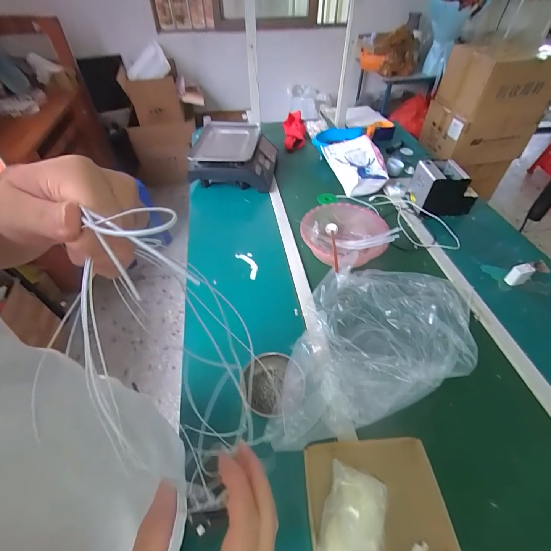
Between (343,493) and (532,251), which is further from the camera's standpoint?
(532,251)

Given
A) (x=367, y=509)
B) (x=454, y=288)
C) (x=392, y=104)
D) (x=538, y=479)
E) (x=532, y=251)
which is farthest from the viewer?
(x=392, y=104)

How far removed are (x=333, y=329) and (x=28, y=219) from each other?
64.6 cm

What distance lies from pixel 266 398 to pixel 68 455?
413 mm

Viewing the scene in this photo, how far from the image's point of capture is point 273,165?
1.311 metres

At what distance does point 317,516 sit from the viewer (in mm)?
486

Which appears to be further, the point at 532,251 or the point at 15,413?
the point at 532,251

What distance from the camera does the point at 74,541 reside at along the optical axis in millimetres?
213

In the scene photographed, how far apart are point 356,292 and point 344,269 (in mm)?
73

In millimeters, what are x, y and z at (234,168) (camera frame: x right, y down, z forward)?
(-155, -403, 1131)

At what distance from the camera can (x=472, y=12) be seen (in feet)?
6.214

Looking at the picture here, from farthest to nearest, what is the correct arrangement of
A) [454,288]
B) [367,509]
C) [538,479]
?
[454,288] → [538,479] → [367,509]

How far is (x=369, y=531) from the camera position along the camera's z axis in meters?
0.450

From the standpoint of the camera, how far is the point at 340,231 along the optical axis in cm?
100.5

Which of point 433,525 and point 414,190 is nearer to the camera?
point 433,525

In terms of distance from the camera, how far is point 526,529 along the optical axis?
1.635 feet

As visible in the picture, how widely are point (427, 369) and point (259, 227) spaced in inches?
30.41

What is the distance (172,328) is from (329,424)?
1.358 m

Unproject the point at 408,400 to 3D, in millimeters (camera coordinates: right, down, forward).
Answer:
(271, 255, 608)

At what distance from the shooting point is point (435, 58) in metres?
2.142

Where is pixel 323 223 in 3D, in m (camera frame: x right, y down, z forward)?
(0.160, -0.175, 1.006)

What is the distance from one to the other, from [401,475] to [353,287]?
429mm

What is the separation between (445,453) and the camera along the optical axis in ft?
1.878
